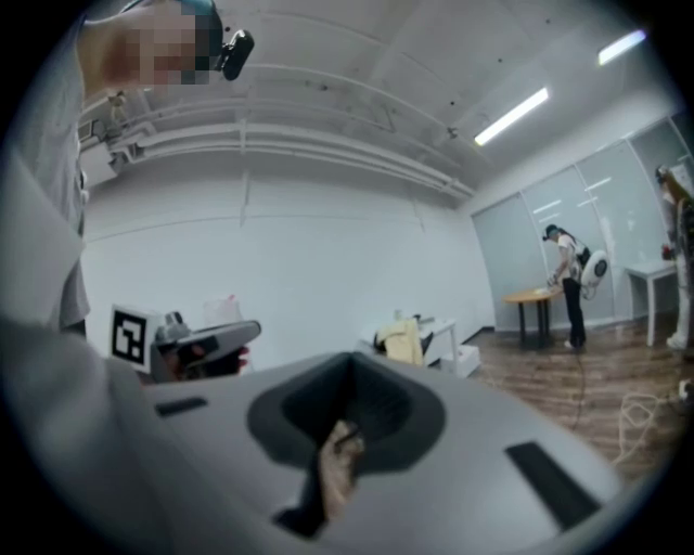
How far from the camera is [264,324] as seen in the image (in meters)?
1.33

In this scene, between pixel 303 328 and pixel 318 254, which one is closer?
pixel 303 328

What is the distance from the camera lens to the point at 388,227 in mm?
2160

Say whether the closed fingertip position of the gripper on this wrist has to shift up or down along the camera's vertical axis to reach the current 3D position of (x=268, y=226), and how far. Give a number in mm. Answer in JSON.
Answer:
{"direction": "up", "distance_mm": 519}

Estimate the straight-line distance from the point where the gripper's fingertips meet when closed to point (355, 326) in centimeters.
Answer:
165.1

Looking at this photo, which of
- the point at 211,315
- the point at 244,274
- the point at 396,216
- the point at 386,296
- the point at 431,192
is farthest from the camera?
the point at 431,192

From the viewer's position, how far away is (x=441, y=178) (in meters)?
2.17

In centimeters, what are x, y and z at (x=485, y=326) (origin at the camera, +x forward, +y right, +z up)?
(265.1, 266.3, -110.5)

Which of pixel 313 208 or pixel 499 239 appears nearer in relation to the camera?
pixel 313 208

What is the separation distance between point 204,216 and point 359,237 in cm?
171.8

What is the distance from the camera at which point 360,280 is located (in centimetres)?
180.7

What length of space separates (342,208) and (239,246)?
124.1 centimetres

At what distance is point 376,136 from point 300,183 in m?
1.63

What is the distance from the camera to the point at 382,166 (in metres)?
1.88

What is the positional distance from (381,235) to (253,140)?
178.9cm

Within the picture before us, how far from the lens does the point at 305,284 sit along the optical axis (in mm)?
1556

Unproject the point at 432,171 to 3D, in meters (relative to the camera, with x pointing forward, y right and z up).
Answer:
(2.004, 1.150, 1.442)

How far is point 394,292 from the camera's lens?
1.96 metres

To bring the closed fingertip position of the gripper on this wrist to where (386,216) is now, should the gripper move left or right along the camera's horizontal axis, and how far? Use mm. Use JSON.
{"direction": "right", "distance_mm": 487}

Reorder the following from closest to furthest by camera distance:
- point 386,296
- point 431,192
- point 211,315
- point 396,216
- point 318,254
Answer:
point 211,315 < point 318,254 < point 386,296 < point 396,216 < point 431,192

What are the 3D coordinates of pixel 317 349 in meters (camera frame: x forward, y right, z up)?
(1.468, -0.337, -0.751)

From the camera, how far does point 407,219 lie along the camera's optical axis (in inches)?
92.91

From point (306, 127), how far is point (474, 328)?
434.7 cm

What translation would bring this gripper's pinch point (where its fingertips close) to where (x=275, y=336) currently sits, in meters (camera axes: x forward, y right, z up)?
(1.243, -0.686, -0.537)

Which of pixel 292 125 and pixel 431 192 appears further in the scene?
pixel 431 192

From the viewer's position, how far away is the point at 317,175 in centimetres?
194.2

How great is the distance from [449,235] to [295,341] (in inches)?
118.07
